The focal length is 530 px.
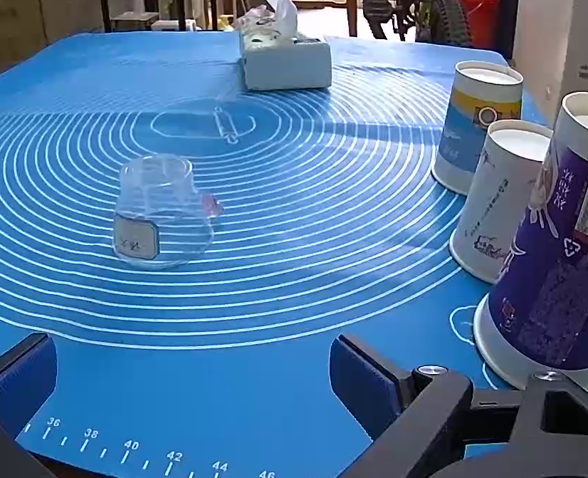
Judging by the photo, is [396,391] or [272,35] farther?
[272,35]

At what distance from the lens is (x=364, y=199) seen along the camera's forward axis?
1.208 ft

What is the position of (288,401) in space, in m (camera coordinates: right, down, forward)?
(-0.001, 0.072, 0.229)

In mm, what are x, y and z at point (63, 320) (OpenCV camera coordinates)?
(-122, 45, 263)

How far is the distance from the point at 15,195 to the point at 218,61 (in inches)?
13.47

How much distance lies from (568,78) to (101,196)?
143.0cm

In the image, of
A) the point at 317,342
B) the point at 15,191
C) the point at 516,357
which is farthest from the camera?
the point at 15,191

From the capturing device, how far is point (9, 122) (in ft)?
1.586

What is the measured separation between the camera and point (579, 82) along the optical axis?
1342 millimetres

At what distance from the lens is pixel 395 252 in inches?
12.59

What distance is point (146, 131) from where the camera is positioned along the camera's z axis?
0.461 meters

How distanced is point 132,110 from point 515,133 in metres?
0.370

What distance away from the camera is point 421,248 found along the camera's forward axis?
0.322 m

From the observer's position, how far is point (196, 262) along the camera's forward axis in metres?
0.308

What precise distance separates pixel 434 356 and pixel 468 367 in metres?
0.018

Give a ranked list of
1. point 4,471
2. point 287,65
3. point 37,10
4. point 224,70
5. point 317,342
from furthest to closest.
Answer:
point 37,10 → point 224,70 → point 287,65 → point 317,342 → point 4,471

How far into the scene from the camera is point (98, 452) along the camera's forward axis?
0.200 m

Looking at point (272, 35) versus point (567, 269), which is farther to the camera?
point (272, 35)

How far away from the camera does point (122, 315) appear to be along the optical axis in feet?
0.883

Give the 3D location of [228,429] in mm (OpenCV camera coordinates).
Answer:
(-26, 81, 216)

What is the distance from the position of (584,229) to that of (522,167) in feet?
0.261

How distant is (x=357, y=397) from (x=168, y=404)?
127mm

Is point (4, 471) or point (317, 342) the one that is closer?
point (4, 471)
